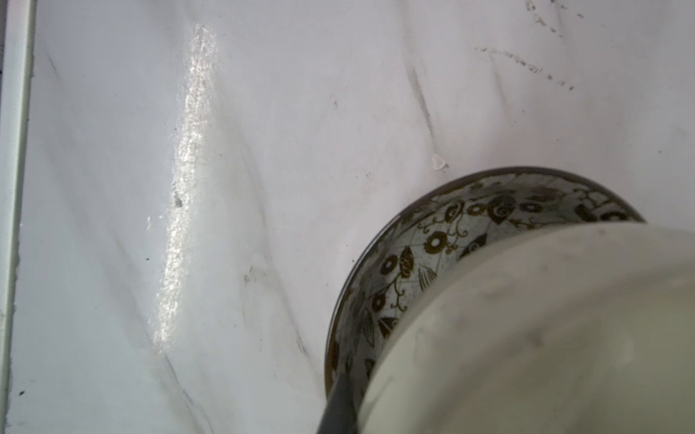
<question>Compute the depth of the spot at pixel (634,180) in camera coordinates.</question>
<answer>16.3 centimeters</answer>
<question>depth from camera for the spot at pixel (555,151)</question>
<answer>16.0 centimeters</answer>
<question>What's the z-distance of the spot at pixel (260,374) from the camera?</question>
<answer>17.6 centimeters</answer>
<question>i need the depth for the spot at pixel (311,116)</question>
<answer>15.4 centimeters</answer>
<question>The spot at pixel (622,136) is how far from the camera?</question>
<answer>15.9 centimeters</answer>
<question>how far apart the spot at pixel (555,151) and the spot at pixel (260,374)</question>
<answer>16.9 centimeters</answer>
